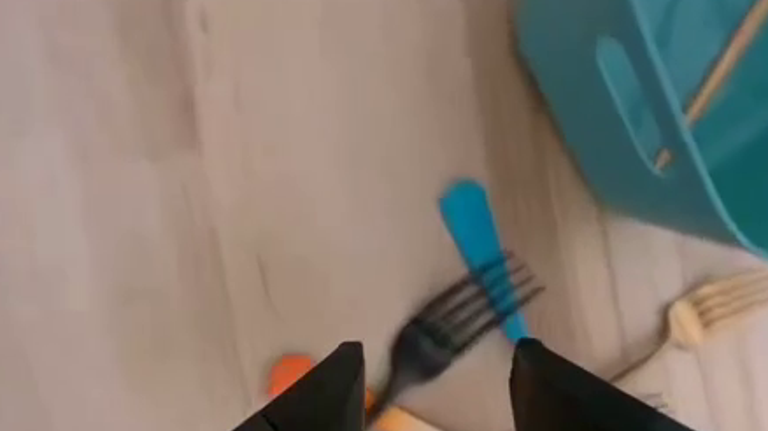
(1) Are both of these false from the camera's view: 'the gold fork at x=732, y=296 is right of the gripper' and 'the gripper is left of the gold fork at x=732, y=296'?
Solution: No
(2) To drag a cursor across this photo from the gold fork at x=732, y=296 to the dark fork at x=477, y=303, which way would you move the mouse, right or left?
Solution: Left
